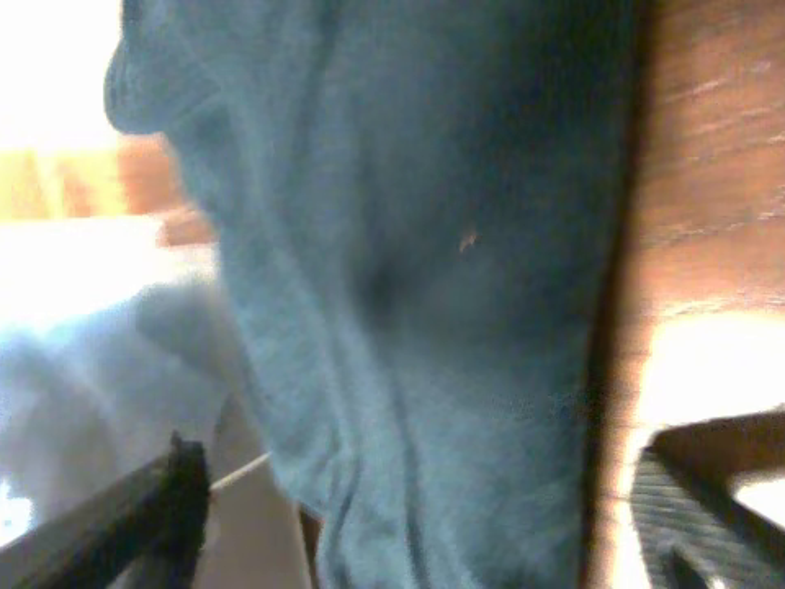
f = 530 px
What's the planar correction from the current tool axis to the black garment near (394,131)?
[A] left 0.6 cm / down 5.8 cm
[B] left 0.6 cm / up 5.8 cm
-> B
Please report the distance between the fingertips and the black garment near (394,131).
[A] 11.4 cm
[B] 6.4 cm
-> B
